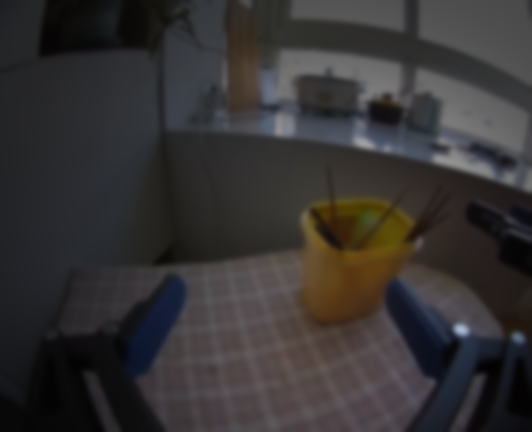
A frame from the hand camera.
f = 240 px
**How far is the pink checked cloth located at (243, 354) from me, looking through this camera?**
262 mm

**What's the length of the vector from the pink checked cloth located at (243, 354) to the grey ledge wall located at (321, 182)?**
339 mm

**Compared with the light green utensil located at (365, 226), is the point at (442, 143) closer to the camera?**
no

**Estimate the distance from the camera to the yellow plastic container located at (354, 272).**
235 mm

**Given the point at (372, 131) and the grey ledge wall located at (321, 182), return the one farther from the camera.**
the point at (372, 131)

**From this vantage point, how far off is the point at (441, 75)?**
784 mm

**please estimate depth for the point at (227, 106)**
660 mm

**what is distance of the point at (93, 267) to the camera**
356 mm

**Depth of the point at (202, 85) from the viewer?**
575 mm

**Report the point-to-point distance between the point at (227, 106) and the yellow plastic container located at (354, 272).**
609 mm

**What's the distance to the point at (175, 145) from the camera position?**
530 mm

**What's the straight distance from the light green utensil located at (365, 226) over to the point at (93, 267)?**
466 mm

